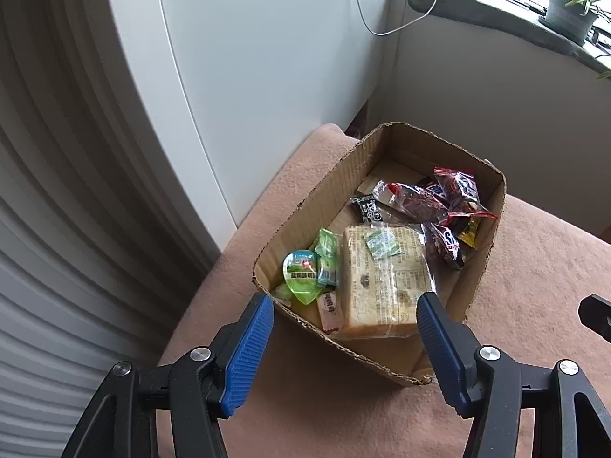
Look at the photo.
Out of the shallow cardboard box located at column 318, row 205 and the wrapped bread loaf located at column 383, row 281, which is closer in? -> It's the wrapped bread loaf.
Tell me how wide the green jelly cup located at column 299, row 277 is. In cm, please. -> Close to 3.0 cm.
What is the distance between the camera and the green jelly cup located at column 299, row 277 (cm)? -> Roughly 25.4 cm from the viewpoint.
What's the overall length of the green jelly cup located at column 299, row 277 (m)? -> My estimate is 0.052 m.
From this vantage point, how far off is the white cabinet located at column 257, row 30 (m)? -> Roughly 0.214 m.
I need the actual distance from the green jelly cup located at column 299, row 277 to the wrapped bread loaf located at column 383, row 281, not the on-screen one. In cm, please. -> Estimated: 7.5 cm.
